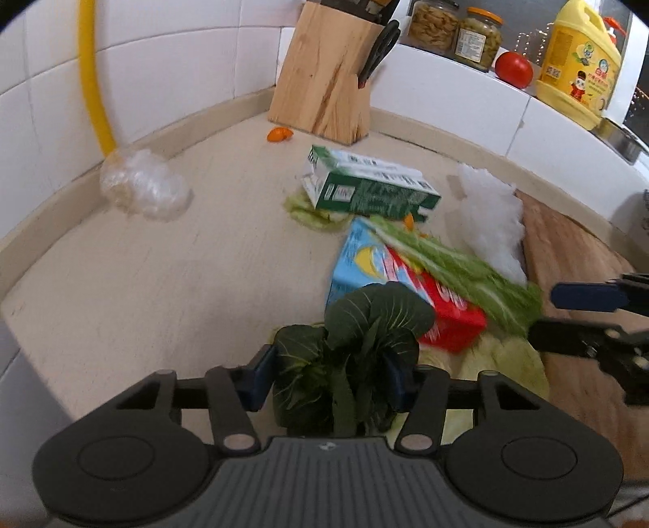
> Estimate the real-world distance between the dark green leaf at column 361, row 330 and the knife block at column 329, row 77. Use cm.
The distance is about 37.7 centimeters.
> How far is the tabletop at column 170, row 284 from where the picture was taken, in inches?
That's 8.2 inches.
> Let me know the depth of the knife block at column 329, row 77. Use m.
That's 0.352 meters.
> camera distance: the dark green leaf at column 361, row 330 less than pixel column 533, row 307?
Yes.
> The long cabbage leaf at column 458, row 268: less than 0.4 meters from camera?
Yes.
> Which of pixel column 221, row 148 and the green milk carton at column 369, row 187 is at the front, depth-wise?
The green milk carton at column 369, row 187 is nearer.
